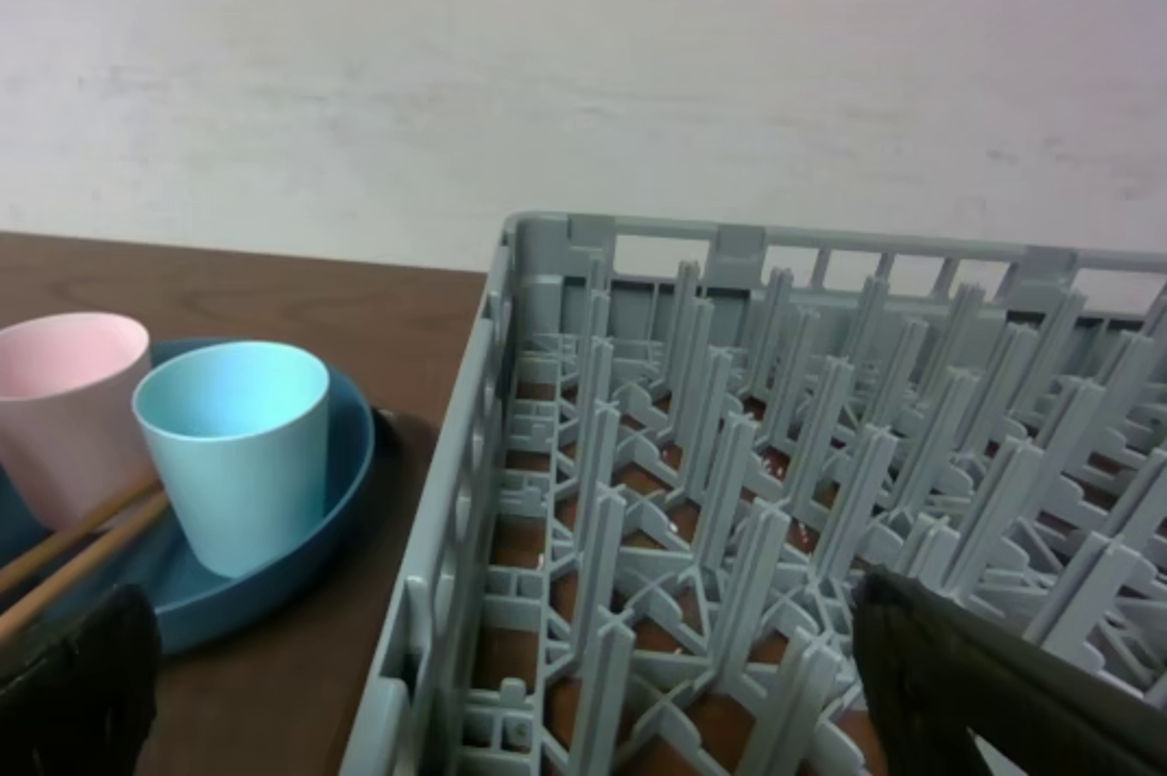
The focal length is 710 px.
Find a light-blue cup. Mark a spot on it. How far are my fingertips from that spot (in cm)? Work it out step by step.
Where the fingertips would meet: pixel (489, 640), depth ~ 9.5 cm
Light-blue cup: pixel (232, 402), depth ~ 31.4 cm
Forward = object depth - fingertip depth = 31.4 - 9.5 = 21.9 cm
Right of the fingertips ~ -11.5 cm
Down from the fingertips ~ -2.5 cm
Straight-line distance = sqrt(forward**2 + right**2 + down**2) = sqrt(21.9**2 + (-11.5)**2 + (-2.5)**2) = 24.9 cm
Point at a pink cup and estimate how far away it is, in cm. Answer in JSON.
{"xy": [29, 404], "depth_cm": 27.4}
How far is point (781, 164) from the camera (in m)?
0.535
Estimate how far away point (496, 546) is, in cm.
33.1
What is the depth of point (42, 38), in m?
0.572
